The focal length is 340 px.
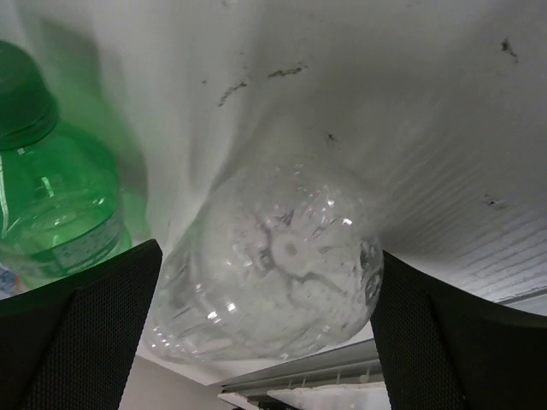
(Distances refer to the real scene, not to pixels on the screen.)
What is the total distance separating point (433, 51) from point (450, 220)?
0.06 meters

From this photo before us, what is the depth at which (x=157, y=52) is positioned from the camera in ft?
0.35

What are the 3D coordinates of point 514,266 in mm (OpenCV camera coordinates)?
(92, 21, 127)

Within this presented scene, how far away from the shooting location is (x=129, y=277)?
118mm

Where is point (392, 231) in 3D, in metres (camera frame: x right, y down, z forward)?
(0.048, 0.008, 0.135)

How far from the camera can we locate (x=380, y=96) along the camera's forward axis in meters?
0.09

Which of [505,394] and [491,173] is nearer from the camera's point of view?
[505,394]

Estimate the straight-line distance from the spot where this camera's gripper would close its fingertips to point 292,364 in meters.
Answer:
0.28

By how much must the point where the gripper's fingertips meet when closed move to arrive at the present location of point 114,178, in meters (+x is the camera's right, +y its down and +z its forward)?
(-0.066, -0.031, 0.002)

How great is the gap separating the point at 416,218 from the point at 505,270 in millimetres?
43

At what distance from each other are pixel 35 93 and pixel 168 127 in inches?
1.74

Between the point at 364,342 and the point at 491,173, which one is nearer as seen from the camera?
the point at 491,173

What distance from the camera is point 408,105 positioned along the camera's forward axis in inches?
3.62

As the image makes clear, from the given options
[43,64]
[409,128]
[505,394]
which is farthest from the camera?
[43,64]

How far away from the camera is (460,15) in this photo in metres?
0.07

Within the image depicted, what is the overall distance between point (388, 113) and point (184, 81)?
0.07m

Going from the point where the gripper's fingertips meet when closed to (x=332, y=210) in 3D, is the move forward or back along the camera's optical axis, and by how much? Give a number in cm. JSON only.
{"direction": "back", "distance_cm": 2.1}

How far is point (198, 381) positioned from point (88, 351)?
82.7 cm

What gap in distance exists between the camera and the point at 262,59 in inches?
3.78

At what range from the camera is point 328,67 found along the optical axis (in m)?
0.09

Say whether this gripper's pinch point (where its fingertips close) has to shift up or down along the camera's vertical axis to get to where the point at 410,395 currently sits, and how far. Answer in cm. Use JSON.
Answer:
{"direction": "down", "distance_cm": 3.7}

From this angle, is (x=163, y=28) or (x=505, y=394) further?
(x=163, y=28)

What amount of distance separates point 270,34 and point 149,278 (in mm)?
102

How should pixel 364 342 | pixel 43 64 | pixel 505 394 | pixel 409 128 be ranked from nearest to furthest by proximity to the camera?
1. pixel 505 394
2. pixel 409 128
3. pixel 43 64
4. pixel 364 342

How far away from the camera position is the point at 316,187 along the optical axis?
127 mm

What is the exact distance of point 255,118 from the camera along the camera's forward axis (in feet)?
0.37

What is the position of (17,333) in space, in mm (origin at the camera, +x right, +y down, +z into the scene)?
(-52, 25, 67)
